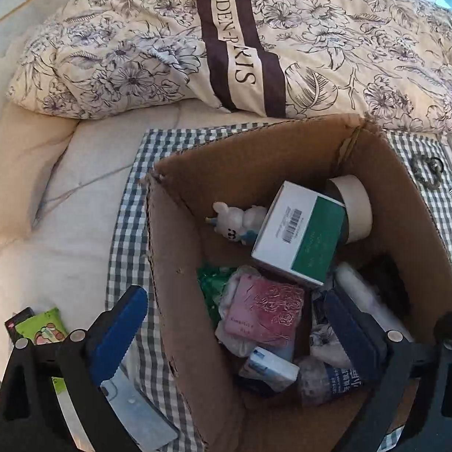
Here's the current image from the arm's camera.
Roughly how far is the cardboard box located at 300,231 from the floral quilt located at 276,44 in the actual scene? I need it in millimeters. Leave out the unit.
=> 389
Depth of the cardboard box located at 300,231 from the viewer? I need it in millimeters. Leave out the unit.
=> 214
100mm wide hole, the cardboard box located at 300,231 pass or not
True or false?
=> true
